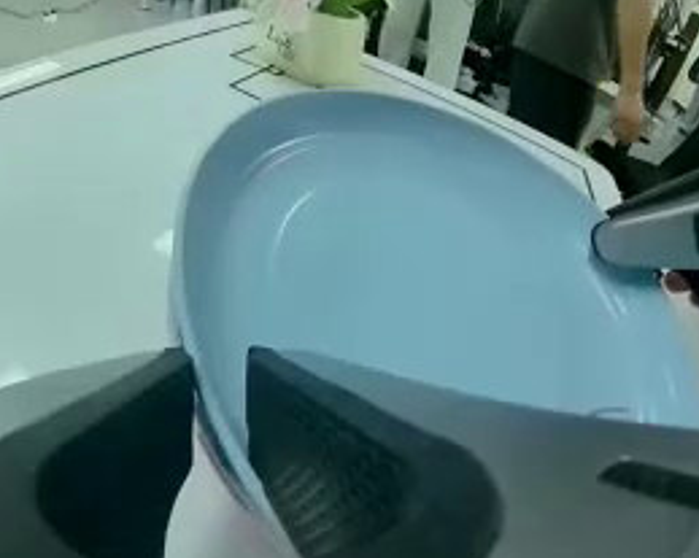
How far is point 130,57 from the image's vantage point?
0.336 m

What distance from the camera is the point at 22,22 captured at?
167.3 cm

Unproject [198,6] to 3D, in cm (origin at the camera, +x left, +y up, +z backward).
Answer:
(98.5, 190.1, -229.4)

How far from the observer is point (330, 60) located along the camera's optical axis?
15.59 inches

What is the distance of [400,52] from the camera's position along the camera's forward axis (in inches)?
70.90

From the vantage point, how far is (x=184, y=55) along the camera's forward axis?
37.7cm

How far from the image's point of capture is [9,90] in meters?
0.237

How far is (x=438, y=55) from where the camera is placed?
1.749 m

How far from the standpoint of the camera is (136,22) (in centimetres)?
213.7

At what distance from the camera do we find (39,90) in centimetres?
25.2
